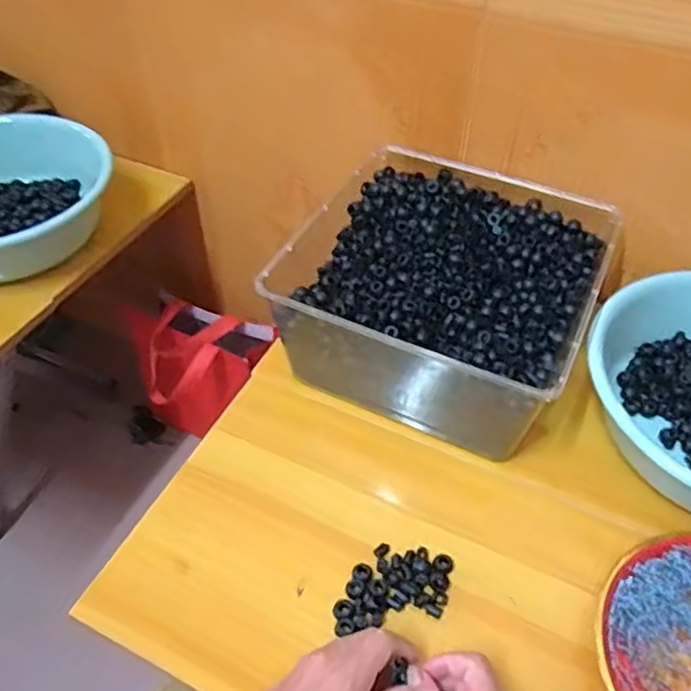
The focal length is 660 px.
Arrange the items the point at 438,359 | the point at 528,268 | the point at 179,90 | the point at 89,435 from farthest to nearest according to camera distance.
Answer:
the point at 89,435 → the point at 179,90 → the point at 528,268 → the point at 438,359

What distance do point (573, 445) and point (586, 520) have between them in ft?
0.339

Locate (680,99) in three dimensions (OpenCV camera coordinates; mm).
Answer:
(333, -245, 653)

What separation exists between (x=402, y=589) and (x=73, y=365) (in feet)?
2.373

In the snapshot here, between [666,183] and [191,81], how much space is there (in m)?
0.623

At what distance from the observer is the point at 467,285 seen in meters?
0.717

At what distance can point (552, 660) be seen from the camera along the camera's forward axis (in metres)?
0.531

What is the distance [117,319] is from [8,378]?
183 mm

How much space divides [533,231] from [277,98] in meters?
0.393

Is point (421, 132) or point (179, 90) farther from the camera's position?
point (179, 90)

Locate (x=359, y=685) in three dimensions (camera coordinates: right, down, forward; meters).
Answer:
(0.010, 0.240, 0.463)

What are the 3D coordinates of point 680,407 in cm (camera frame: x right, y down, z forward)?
(34.7, 6.4, 68.0)

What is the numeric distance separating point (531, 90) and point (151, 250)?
0.622m

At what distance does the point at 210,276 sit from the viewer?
1111mm

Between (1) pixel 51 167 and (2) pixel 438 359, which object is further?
(1) pixel 51 167

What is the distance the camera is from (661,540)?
574mm

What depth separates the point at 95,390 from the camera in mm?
1117

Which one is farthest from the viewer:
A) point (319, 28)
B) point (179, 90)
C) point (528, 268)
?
point (179, 90)

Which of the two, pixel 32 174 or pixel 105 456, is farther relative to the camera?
pixel 105 456

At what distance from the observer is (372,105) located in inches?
32.03

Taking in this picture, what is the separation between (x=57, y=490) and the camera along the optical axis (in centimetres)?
114.6

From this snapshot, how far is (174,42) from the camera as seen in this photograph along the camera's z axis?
0.869m

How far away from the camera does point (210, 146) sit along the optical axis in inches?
38.13
